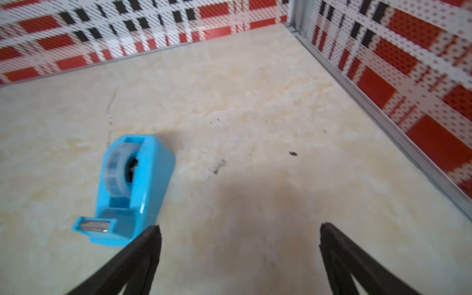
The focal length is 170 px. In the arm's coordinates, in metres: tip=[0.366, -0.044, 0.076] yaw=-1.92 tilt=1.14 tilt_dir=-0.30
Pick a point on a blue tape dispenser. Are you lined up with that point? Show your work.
Blue tape dispenser: pixel (138, 163)
Where the gripper would land if it went straight down: (244, 256)
Gap right in the image ≈ -0.102 m
Gap up in the image ≈ 0.070 m
Image right, in the arm's axes = (cos(yaw), sin(yaw)) = (cos(-1.92), sin(-1.92)) = (-0.342, -0.940)
Image up, in the arm's axes = (-sin(yaw), cos(yaw)) = (0.940, -0.342)
Move = gap right * image right + gap up * image up = -0.102 * (-0.342, -0.940) + 0.070 * (0.940, -0.342) = (0.101, 0.072) m
New position = tip + move = (0.366, -0.044) + (0.101, 0.072) = (0.467, 0.028) m
Length of the move = sqrt(0.101^2 + 0.072^2) = 0.124 m
Lined up (within 0.02 m)? 0.124 >= 0.02, so no
